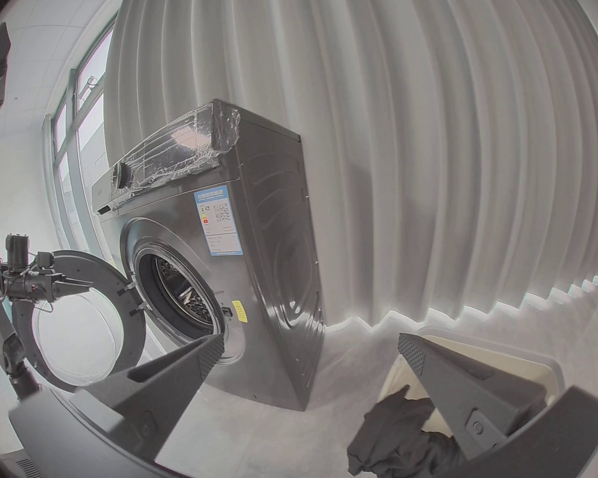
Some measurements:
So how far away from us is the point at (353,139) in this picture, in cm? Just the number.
56.8
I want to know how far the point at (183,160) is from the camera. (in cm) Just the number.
25.1
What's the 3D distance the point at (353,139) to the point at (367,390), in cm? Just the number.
86.2
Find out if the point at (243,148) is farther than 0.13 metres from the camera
Yep
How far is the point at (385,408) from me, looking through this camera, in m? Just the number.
0.211
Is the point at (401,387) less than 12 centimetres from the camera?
Nope
